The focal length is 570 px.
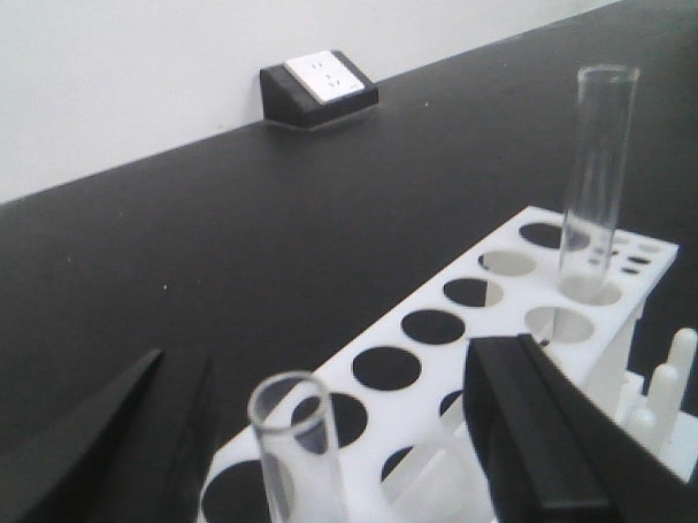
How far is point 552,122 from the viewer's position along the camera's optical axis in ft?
2.289

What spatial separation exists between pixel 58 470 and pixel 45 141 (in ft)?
1.963

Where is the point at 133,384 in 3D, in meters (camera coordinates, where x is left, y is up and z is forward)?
(0.037, -0.021, 0.098)

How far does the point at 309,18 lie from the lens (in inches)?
30.99

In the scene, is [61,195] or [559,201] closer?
[559,201]

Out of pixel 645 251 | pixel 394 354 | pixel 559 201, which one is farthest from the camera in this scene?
pixel 559 201

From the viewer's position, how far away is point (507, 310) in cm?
20.6

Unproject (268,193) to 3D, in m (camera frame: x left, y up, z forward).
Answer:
(0.080, 0.067, 0.558)

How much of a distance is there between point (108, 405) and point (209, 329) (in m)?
0.284

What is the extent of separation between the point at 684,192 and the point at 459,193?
7.49 inches

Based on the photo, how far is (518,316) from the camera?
20.3 cm

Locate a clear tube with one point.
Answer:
(299, 458)

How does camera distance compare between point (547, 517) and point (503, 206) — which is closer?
point (547, 517)

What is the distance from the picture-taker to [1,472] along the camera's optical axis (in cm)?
7.3

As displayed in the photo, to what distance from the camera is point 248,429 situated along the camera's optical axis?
0.174 m

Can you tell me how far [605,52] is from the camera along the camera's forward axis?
0.994 metres

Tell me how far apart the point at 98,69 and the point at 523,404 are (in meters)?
0.627

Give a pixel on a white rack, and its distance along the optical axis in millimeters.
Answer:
(489,320), 202 millimeters

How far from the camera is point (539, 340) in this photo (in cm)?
20.4
